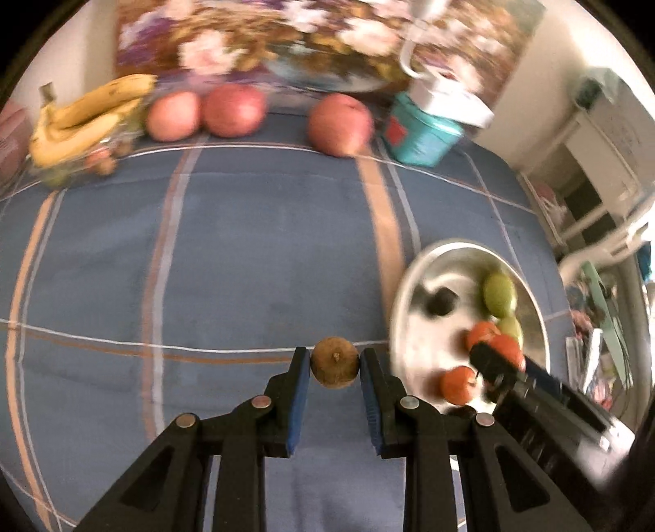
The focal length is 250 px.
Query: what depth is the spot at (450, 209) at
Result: 28.9 cm.
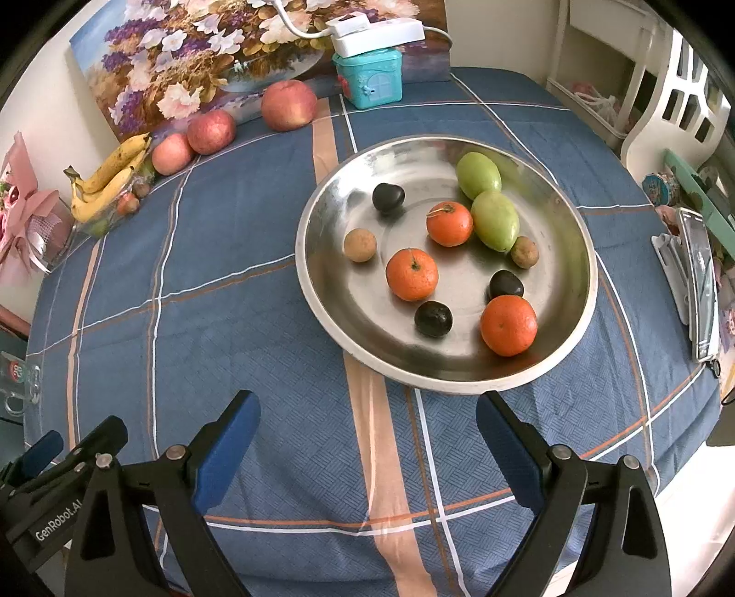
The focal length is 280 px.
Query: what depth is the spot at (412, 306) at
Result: 20.0 cm.
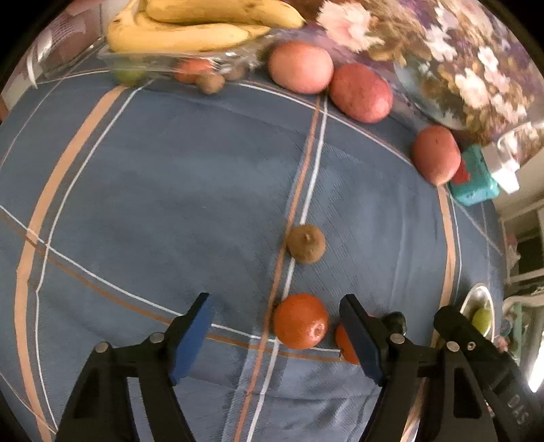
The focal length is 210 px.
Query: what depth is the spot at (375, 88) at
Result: 16.0 cm.
